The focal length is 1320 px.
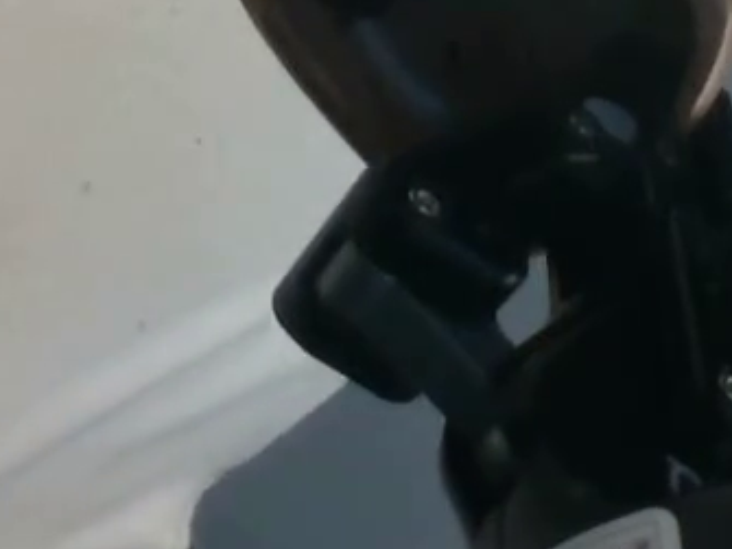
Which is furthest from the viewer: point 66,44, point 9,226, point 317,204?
point 317,204

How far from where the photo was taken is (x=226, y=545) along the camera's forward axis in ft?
5.674

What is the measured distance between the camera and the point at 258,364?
31.60 inches

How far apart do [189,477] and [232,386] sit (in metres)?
0.128

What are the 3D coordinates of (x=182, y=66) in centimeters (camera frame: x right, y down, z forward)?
(-6.4, -7.3, 48.0)

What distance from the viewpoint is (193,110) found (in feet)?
1.675

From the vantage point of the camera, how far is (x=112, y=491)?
2.679 feet

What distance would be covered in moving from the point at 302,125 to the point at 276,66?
0.060 meters

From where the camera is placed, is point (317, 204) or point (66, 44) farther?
point (317, 204)

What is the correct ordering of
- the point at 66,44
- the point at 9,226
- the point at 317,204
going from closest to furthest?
1. the point at 66,44
2. the point at 9,226
3. the point at 317,204

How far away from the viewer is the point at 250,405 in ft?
2.791

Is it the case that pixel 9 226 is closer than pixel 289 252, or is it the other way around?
pixel 9 226

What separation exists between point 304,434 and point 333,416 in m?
0.048

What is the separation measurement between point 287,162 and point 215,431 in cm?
29.8

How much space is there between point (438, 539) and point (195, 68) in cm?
117.1

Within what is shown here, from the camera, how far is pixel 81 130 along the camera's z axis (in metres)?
0.472

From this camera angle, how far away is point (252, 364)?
0.797 metres

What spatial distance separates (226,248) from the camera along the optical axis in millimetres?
634

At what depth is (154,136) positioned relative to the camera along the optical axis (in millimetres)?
507

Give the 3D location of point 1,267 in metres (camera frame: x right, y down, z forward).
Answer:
(-0.135, -0.002, 0.513)

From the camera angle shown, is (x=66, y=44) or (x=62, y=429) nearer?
(x=66, y=44)

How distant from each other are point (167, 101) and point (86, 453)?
0.983 ft

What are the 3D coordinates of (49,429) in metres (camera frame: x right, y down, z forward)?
(-0.155, 0.077, 0.673)
